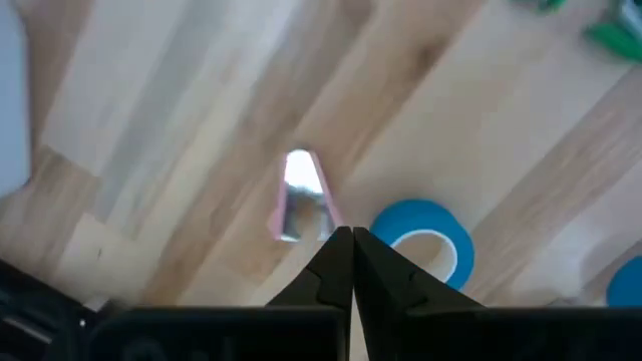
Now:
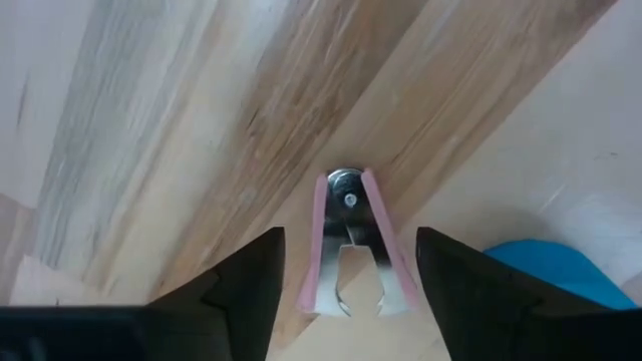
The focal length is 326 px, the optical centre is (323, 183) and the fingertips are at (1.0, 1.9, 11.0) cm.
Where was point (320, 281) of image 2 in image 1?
[286, 222]
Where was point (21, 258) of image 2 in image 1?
[81, 214]
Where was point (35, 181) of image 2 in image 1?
[104, 158]
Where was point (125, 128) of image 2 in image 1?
[168, 128]
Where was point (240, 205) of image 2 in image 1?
[237, 175]
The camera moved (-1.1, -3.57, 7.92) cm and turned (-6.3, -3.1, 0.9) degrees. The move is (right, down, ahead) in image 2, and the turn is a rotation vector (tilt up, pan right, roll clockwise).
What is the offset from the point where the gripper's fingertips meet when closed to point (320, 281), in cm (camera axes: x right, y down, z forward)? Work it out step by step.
Match in image 1: (286, 222)
Lens distortion: small
Without the rotation = (286, 222) rotated by (6.3, 3.1, -0.9) degrees = (304, 186)
Shift in y = 186 - 281 = -95 px
Pixels from centre = 186 - 183 = 3 px
Depth = (focal length * move down - pixels from centre * move ahead) / shift = (326 * (-3.57) - 3 * 7.92) / (-95) = (-1163.82 - 23.76) / (-95) = -1187.58 / (-95) = 12.5 cm
Right of the camera = (x - centre x) * depth / focal length = (320 - 323) * 12.5 / 326 = -0.1 cm
Down from the camera = (y - centre y) * depth / focal length = (281 - 183) * 12.5 / 326 = 3.8 cm
Offset = (right, down, depth) - fingertips = (-0.1, 3.8, 12.5) - (1.0, 1.9, 11.0) = (-1.1, 1.9, 1.5) cm
Between the fingers? no
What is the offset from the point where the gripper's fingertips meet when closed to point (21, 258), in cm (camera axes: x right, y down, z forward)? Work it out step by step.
Match in image 1: (81, 214)
Lens distortion: small
Without the rotation = (81, 214) rotated by (6.3, 3.1, -0.9) degrees = (109, 181)
Shift in x = 109 - 21 = 88 px
Pixels from centre = 109 - 323 = -214 px
Depth = (focal length * move right - pixels from centre * move ahead) / shift = (326 * (-1.1) - (-214) * 7.92) / 88 = (-358.6 - (-1694.88)) / 88 = 1336.28 / 88 = 15.2 cm
Right of the camera: about -14.3 cm
Down from the camera: about 3.5 cm
Offset = (right, down, depth) - fingertips = (-14.3, 3.5, 15.2) - (1.0, 1.9, 11.0) = (-15.3, 1.6, 4.2) cm
Between the fingers? no
